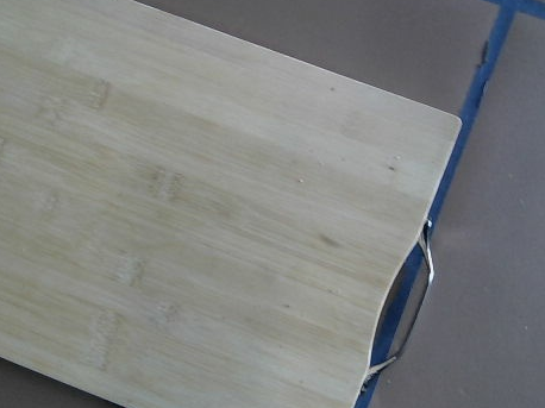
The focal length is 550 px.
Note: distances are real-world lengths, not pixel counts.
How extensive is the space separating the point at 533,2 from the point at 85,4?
294 millimetres

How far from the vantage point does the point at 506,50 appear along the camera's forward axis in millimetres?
348

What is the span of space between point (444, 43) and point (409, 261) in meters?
0.144

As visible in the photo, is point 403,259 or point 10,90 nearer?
point 403,259

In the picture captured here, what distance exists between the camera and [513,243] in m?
0.350

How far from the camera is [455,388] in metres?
0.354

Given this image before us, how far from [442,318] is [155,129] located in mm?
223

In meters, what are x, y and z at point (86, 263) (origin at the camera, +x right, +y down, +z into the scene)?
(-0.121, 0.038, 0.365)

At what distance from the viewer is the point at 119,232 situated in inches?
14.27

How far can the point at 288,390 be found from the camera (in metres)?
0.354

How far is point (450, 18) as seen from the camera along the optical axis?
1.156 feet

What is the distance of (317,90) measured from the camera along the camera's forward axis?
352 mm

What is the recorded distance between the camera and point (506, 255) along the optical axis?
13.78 inches

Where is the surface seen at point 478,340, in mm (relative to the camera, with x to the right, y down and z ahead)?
(134, 89, 352)

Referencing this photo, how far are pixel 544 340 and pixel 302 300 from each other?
158 millimetres

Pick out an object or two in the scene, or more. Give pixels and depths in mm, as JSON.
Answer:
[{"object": "metal handle", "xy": [406, 305], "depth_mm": 355}]
